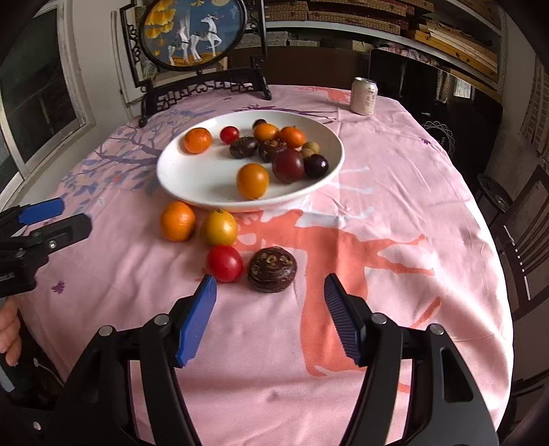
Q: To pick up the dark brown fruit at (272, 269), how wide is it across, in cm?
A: 4.0cm.
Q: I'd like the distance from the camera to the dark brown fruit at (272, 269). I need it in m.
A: 0.162m.
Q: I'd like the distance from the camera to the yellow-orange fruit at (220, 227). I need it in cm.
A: 18.3cm.
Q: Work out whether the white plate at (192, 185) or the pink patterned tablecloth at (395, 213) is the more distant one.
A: The white plate.
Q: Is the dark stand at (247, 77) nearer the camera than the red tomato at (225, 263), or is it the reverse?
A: The red tomato.
